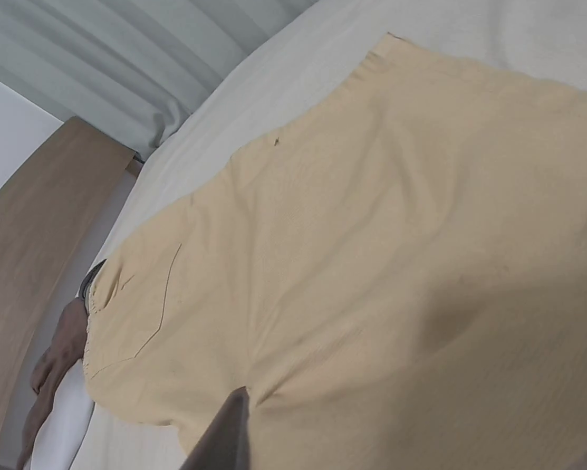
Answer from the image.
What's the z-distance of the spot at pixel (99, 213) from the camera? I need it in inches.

39.4 in

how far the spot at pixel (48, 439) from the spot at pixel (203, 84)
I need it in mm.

1267 mm

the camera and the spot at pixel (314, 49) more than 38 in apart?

no

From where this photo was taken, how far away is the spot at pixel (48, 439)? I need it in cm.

24.8 cm

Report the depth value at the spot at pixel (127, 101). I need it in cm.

103.7 cm

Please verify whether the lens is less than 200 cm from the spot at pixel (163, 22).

yes

